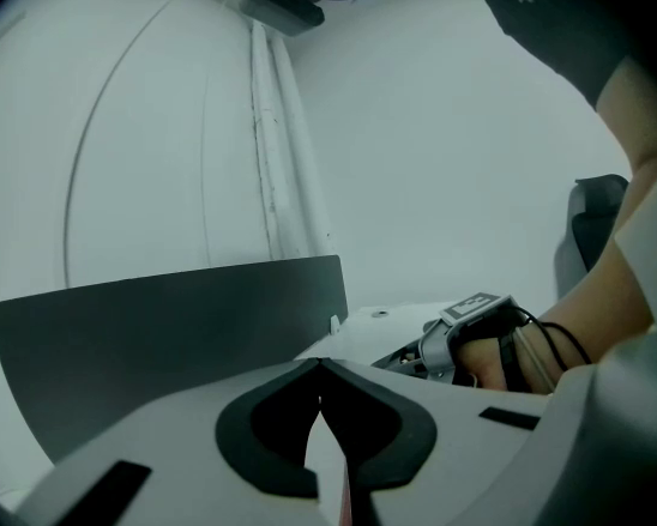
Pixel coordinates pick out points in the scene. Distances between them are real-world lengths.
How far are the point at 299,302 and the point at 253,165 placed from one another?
524 millimetres

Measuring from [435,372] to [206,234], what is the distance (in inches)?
21.29

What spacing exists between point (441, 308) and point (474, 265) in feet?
0.861

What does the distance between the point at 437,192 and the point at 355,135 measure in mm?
522

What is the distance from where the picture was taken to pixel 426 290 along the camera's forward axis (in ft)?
2.569

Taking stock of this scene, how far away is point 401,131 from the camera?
0.784 metres

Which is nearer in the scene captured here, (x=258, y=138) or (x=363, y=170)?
(x=258, y=138)

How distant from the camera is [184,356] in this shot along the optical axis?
22.9cm

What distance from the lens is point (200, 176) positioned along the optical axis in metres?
0.420

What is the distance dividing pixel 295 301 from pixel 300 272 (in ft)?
0.278

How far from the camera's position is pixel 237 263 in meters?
0.496

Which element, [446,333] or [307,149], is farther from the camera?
[307,149]

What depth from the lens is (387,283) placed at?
852 mm

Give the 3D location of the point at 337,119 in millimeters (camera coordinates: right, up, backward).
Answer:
(59, 846, -910)

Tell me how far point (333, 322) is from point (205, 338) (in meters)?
0.432

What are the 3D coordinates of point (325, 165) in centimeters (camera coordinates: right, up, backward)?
(-1.4, 54.4, -94.7)

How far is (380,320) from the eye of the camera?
683mm

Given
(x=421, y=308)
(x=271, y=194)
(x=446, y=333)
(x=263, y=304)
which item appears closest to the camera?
(x=446, y=333)

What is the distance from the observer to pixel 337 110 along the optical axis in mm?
907

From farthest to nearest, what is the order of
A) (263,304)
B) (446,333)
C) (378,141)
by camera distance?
(378,141)
(263,304)
(446,333)

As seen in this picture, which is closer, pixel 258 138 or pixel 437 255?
pixel 258 138

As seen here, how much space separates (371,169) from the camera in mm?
854

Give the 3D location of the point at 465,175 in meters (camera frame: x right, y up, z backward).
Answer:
(0.634, 0.407, -0.686)
